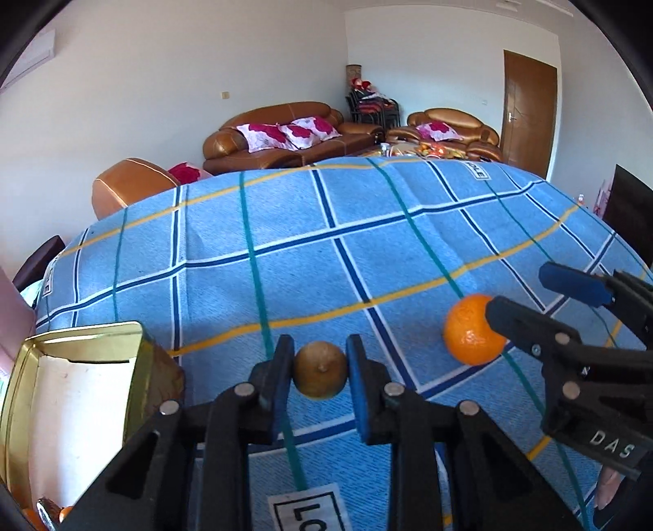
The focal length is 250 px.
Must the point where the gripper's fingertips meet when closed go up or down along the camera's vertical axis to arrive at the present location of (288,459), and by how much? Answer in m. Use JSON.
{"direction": "down", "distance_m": 0.062}

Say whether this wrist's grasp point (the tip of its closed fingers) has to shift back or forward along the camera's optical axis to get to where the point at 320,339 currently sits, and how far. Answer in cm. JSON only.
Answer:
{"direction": "forward", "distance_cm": 3.4}

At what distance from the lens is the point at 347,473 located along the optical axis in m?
0.10

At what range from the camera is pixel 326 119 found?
2.77 metres

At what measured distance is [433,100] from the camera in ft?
9.13

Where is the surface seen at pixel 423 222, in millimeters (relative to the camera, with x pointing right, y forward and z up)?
(105, 232, 57)

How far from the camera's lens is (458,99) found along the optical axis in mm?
2550

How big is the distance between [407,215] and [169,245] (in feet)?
0.80

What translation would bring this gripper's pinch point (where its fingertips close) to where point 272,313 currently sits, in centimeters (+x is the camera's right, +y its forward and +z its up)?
(-3.4, 4.8, 1.0)

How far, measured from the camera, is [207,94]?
1828mm

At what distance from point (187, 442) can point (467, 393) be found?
15.1cm

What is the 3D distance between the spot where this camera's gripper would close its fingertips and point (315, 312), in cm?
5.0

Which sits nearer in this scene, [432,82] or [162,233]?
[162,233]

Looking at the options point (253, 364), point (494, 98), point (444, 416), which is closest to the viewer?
point (444, 416)

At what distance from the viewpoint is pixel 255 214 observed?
0.23m

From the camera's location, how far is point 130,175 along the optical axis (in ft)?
2.78

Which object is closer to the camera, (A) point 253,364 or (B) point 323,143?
(A) point 253,364

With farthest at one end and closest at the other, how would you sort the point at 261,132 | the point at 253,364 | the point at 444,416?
the point at 261,132 → the point at 253,364 → the point at 444,416

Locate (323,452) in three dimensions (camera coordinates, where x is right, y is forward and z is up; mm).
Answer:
(2, 110, -93)

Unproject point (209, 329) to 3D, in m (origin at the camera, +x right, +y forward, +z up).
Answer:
(-0.082, 0.172, -0.037)

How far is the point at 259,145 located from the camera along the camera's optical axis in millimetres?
1954

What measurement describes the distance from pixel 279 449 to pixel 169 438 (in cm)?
8.0

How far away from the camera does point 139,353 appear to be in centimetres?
10.5

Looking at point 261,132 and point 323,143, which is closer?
point 261,132

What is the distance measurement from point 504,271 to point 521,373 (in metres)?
0.11

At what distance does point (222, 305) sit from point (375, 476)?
0.16 meters

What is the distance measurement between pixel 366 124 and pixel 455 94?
1.56 meters
